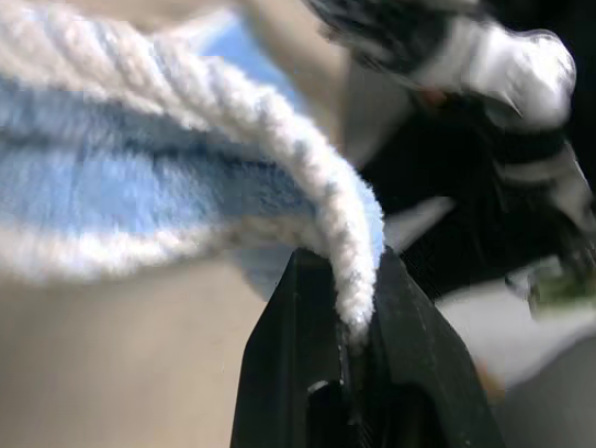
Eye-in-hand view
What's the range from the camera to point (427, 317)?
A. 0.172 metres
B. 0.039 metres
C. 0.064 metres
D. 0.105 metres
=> C
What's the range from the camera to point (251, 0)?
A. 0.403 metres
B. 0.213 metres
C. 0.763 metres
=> A
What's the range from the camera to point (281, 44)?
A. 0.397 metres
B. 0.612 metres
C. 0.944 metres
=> A
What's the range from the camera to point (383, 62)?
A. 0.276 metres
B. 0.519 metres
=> A
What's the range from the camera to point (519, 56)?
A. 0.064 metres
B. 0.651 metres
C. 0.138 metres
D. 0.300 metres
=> D
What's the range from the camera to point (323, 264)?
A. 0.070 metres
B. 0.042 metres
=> A
